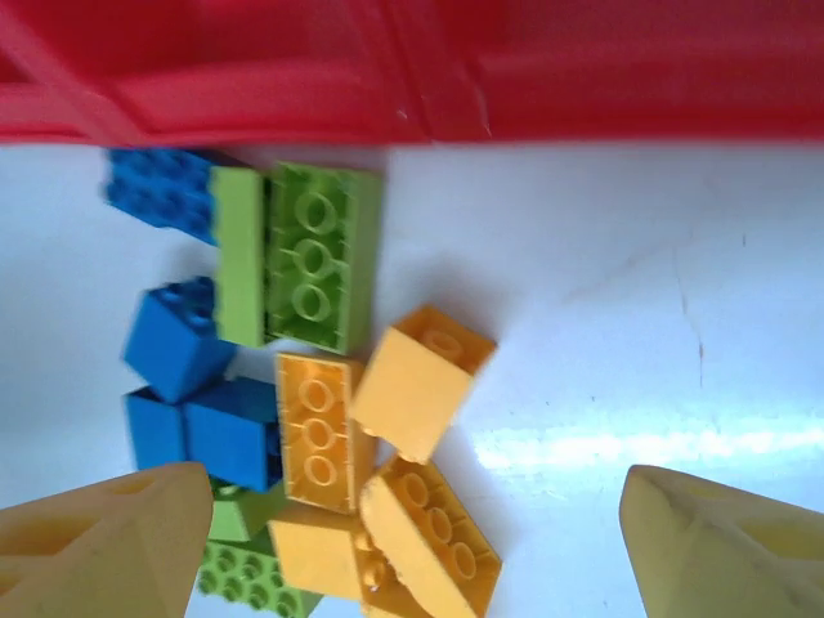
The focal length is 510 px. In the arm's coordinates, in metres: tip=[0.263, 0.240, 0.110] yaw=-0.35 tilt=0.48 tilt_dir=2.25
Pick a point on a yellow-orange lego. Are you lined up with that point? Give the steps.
Yellow-orange lego: pixel (428, 359)
Going straight down, the gripper lands at: (524, 351)
Error right in the picture ≈ -0.023 m
Error up in the picture ≈ 0.003 m
Picture right, in the arm's axes = (cos(yaw), sin(yaw)) = (cos(-0.35), sin(-0.35)) = (0.939, -0.343)
Picture up, in the arm's axes = (-sin(yaw), cos(yaw)) = (0.343, 0.939)
Move = error right * picture right + error up * picture up = -0.023 * (0.939, -0.343) + 0.003 * (0.343, 0.939) = (-0.021, 0.011) m
Target = tip + move = (0.263, 0.240) + (-0.021, 0.011) = (0.242, 0.251) m
Length of the move = sqrt((-0.021)^2 + 0.011^2) = 0.024 m
Lined up (within 0.02 m)? 0.024 >= 0.02, so no
